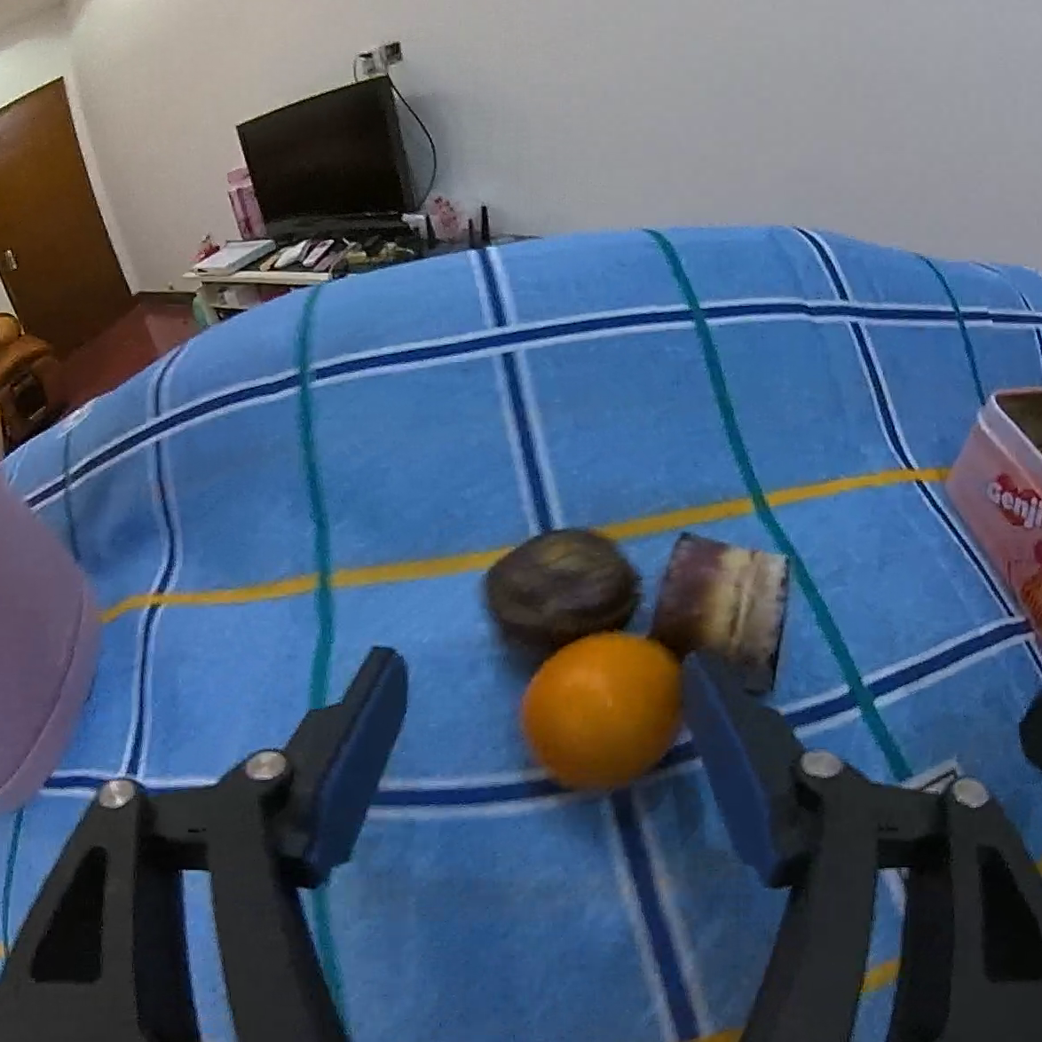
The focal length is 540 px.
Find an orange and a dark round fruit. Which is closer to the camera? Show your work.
Orange: at (603, 710), depth ≈ 11.3 cm
Dark round fruit: at (563, 588), depth ≈ 14.1 cm
Comparison: 11.3 < 14.1
Closer to the camera: orange
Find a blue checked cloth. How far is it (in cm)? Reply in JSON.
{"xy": [647, 411], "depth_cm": 19.6}
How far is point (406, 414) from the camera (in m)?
0.192
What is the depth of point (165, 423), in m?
0.192
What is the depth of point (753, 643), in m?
0.120
